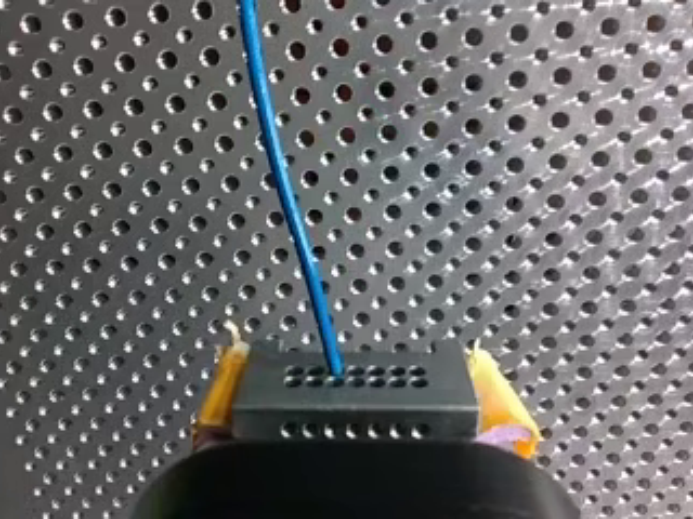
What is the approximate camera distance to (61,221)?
0.34 meters

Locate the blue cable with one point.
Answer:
(289, 204)

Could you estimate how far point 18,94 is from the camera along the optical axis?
315 mm

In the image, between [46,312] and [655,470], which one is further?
[655,470]

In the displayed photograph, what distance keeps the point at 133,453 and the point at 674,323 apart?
1.047 feet

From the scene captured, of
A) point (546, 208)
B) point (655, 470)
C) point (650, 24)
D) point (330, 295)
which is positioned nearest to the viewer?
point (650, 24)

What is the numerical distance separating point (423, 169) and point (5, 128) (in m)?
0.20

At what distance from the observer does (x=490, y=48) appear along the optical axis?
0.30m

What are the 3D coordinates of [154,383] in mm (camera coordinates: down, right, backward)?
(72, -110, -374)

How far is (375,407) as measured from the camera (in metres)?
0.10

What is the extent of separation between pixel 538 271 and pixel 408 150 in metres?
0.09

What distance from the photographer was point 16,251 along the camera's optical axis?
1.135ft

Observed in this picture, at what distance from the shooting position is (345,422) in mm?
104

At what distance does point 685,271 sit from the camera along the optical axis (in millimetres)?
337

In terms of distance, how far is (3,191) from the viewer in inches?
13.13

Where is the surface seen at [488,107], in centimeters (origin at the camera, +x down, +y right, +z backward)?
(-7.2, 6.7, -31.0)

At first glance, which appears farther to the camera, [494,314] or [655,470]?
[655,470]

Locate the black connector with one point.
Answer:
[354, 394]

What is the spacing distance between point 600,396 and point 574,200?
0.12m
